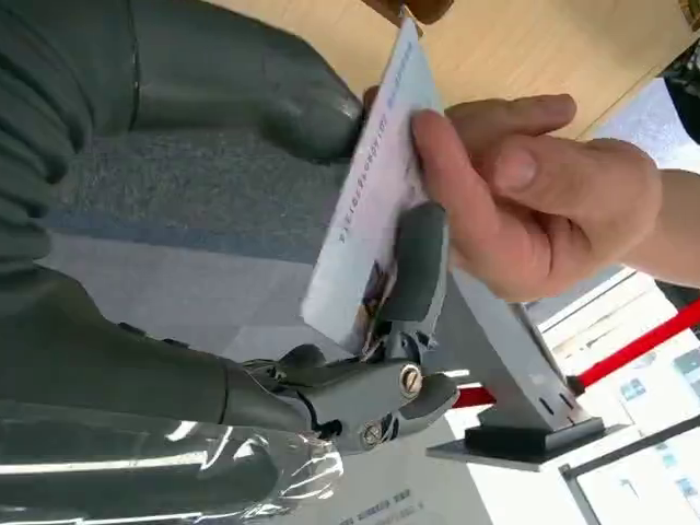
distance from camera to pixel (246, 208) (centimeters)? ~153.0 centimeters
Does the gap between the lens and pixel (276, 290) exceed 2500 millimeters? no
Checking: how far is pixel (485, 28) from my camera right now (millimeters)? ~369 millimeters
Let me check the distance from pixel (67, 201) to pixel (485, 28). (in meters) ~1.262 meters
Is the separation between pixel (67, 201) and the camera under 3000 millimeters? yes
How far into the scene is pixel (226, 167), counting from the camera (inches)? ~53.9 inches
